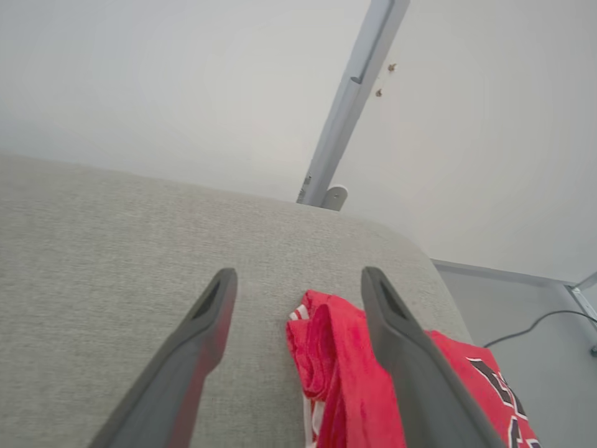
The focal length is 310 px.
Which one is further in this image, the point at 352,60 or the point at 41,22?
the point at 352,60

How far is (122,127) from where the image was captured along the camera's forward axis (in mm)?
420

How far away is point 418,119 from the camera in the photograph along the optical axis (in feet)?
1.79

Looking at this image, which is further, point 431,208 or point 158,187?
point 431,208

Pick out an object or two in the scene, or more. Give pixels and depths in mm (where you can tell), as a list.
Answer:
- slanted grey pole (351,100): 489 mm
- garment (335,348)

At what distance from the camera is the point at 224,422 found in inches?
7.20

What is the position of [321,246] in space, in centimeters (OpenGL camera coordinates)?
(2.5, -2.5, -33.1)

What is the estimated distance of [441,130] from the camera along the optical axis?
57.4 cm

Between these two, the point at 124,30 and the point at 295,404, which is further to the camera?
the point at 124,30

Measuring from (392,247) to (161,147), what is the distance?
1.174ft

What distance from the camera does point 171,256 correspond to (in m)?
0.26

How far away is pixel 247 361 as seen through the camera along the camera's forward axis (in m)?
0.21

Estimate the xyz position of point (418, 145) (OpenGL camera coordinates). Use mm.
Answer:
(228, 148, -587)

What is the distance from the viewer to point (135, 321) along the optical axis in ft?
0.68

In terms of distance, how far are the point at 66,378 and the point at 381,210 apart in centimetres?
62.0

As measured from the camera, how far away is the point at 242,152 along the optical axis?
1.604ft

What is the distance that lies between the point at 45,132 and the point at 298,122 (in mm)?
355

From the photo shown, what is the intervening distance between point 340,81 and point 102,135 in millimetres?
349
